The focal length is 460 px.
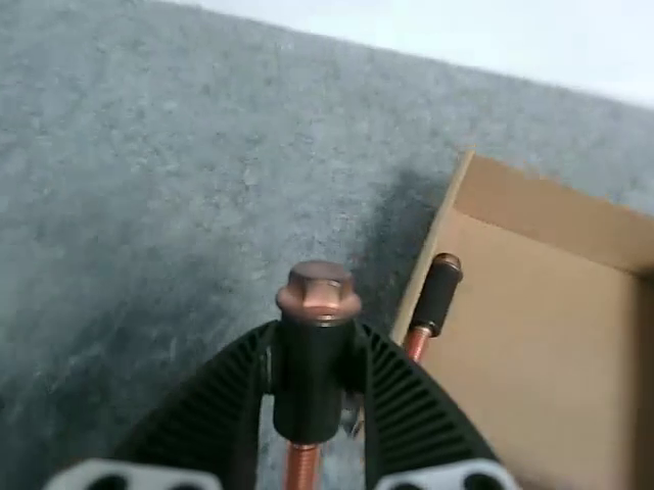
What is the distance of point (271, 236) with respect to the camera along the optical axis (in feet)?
0.87

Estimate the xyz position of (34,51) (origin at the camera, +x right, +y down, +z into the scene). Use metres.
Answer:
(-0.220, -0.141, 0.332)

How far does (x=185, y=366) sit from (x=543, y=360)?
0.584 feet

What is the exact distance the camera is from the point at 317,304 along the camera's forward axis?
0.341ft

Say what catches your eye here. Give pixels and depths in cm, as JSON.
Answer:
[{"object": "cardboard box", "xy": [552, 316], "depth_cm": 25.1}]

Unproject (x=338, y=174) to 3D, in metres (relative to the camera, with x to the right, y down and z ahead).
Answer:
(0.000, -0.046, 0.297)

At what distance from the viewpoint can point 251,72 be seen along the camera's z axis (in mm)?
344

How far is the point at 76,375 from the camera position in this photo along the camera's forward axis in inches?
8.33

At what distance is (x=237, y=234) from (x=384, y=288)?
8.9 cm

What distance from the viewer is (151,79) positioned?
1.078 ft

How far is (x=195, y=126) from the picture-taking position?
0.31 meters

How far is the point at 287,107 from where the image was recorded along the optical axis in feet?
1.07

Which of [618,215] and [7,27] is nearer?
[618,215]

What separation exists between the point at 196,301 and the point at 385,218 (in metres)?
0.12

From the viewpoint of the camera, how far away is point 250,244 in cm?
26.0

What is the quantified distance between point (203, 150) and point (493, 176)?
0.18 metres

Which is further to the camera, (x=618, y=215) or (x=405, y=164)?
(x=405, y=164)

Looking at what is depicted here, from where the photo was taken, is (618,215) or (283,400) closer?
(283,400)
